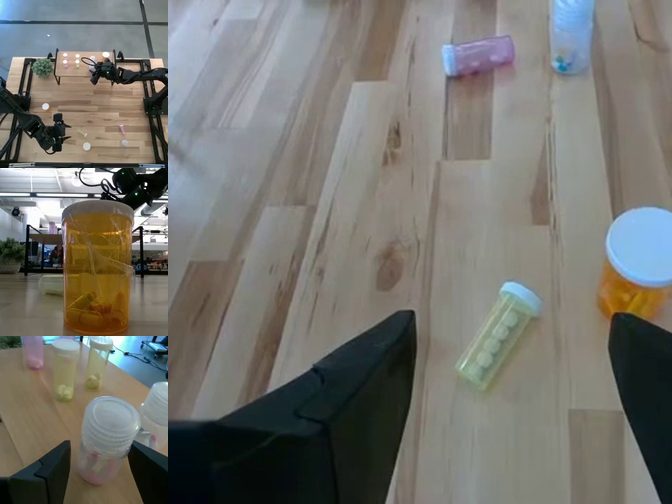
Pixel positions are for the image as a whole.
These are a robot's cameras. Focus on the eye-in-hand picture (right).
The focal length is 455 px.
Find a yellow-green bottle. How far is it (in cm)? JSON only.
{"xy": [499, 333], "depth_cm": 28.4}
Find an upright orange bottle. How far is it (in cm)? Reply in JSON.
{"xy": [645, 266], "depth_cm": 22.7}
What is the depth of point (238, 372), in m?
0.284
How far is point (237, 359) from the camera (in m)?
0.289
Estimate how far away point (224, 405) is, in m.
0.274
